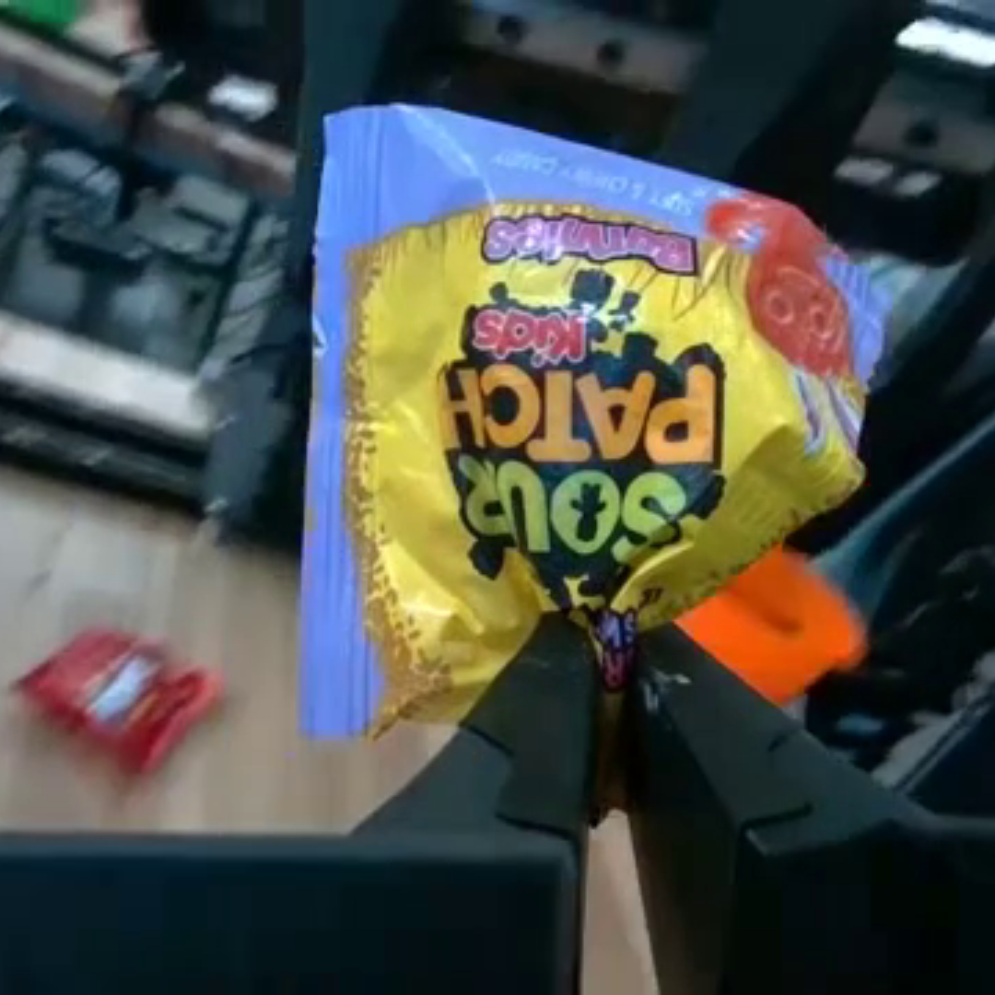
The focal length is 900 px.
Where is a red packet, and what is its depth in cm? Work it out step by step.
Position in the image: (114, 689)
Endpoints: (58, 650), (183, 731)
Span in pixels = √((183 − 58)² + (731 − 650)²) = 149 px
True span ≈ 6.9 cm
Depth = focal length × true span / span in pixels = 900 × 6.9 / 149 = 41.7 cm
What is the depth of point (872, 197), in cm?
19.3
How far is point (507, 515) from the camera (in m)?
0.101
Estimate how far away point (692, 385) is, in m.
0.098
